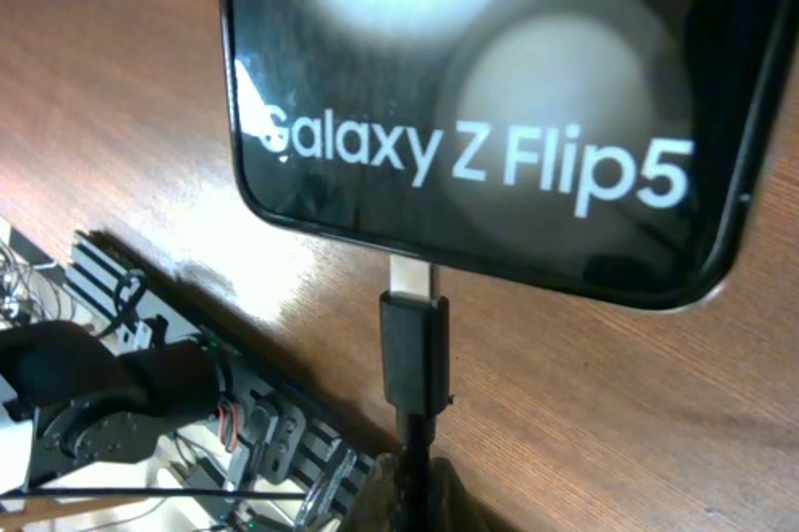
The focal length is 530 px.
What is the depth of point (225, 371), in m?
0.386
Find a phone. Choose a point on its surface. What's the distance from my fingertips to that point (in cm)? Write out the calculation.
Where the fingertips would meet: pixel (419, 482), depth ≈ 9.5 cm
Phone: pixel (519, 139), depth ≈ 5.9 cm
Ahead = object depth - fingertip depth = 5.9 - 9.5 = -3.6 cm
Right of the fingertips ≈ 1.1 cm
Down from the fingertips ≈ -5.2 cm
Straight-line distance = √(ahead² + right² + down²) = √((-3.6)² + 1.1² + (-5.2)²) = 6.4 cm
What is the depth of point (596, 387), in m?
0.300
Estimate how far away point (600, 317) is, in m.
0.294
